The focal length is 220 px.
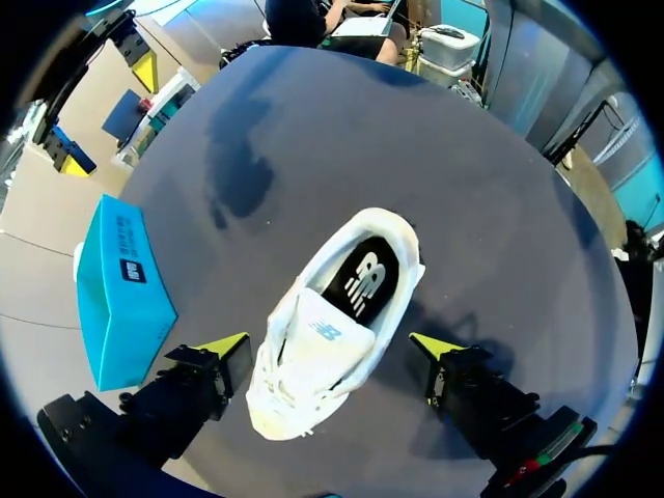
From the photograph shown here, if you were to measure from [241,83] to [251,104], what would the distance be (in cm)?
15.7

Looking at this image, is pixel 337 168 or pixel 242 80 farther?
pixel 242 80

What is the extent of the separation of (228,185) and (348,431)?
1.377 feet

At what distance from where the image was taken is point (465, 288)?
0.219m

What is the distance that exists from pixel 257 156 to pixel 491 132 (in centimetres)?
39.8

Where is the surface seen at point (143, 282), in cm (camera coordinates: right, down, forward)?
(-33.9, 5.2, 29.1)

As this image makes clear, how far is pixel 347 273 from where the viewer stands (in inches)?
8.46

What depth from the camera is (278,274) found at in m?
0.281

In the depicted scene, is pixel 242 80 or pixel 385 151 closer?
pixel 385 151

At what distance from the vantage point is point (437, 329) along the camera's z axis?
219 mm

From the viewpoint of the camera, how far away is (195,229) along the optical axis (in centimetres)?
34.1

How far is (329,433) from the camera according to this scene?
21.9 cm

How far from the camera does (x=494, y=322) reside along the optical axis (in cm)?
20.1

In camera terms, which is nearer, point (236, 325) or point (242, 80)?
point (236, 325)

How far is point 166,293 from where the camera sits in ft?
1.094

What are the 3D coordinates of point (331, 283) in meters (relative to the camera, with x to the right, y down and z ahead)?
(0.001, 0.028, 0.209)

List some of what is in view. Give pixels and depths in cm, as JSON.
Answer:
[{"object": "shoe", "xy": [323, 354], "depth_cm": 15.3}, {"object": "black insole", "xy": [358, 283], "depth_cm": 21.2}]

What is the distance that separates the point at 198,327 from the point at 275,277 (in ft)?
0.558
